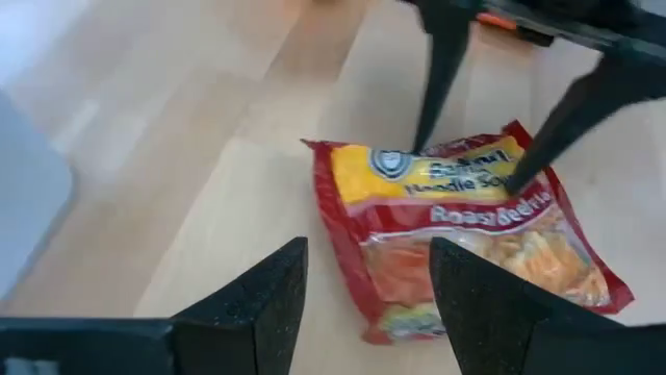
Question: How far is it, along the gripper's heading, from the fingertips to the red beef ramen packet @ (399, 198)? (Unit: cm) Leave out the unit.
Answer: 6.5

Question: Can you see if the red beef ramen packet @ (399, 198) is left of the fingertips? Write 1 for yes and 0 for no.
Answer: 0

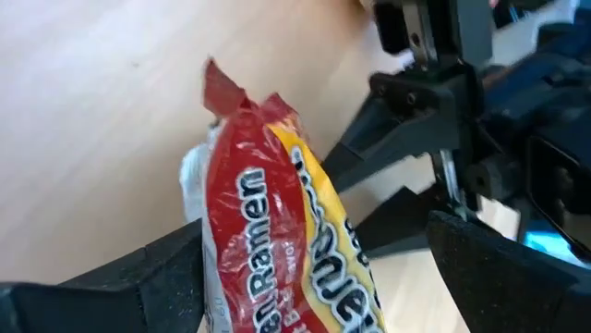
Question: Can you see if the red Maruchan noodle packet @ (290, 281) is left of the fingertips? Write 1 for yes and 0 for no.
Answer: 1

